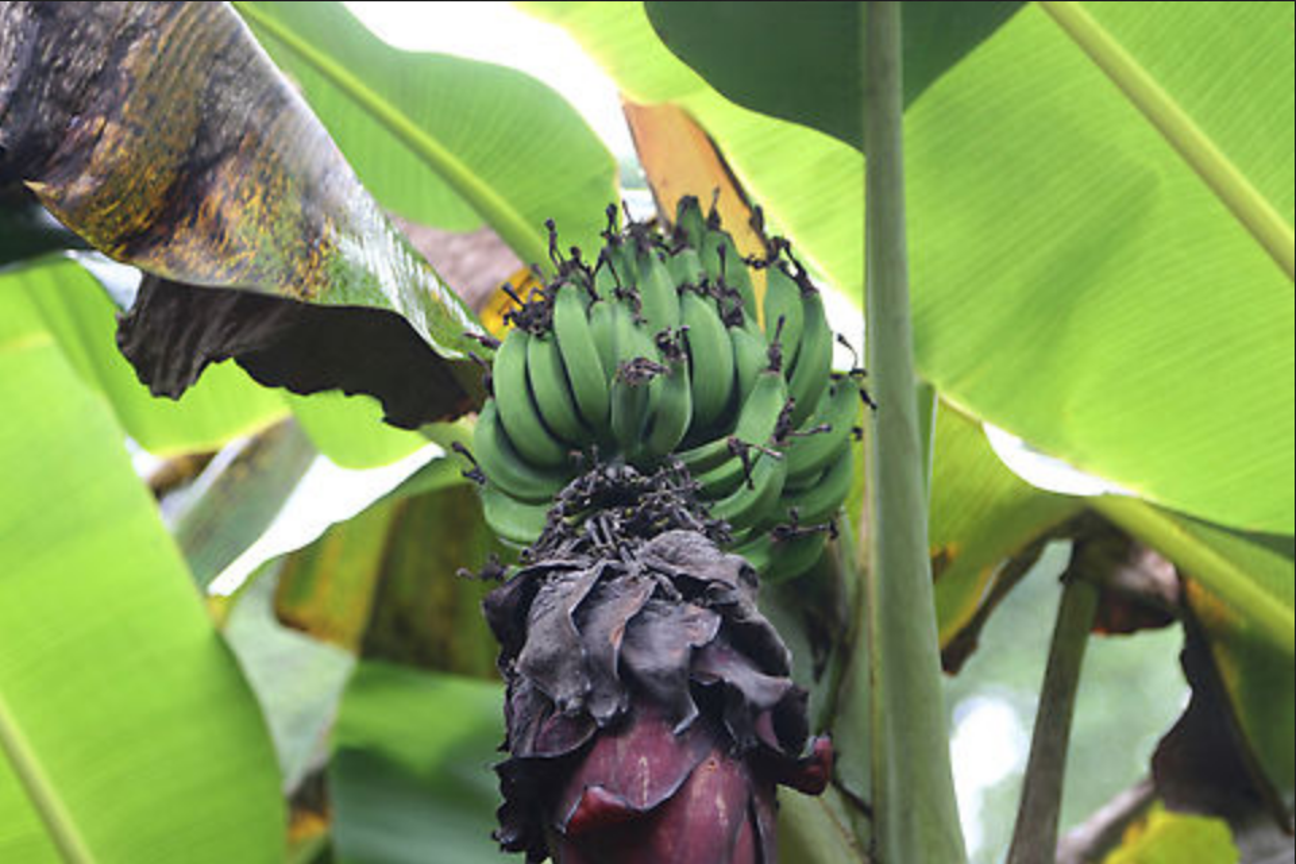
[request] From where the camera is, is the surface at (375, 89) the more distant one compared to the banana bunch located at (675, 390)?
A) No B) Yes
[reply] B
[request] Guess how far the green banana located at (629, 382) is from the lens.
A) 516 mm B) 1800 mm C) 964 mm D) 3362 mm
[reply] B
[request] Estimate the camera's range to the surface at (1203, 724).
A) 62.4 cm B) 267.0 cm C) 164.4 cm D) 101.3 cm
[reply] B
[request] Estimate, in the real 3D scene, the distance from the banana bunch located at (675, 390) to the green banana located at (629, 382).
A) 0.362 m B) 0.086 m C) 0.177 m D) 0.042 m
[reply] D
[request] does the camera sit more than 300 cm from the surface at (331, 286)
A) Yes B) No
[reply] B
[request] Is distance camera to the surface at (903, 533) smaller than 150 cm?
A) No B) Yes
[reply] A
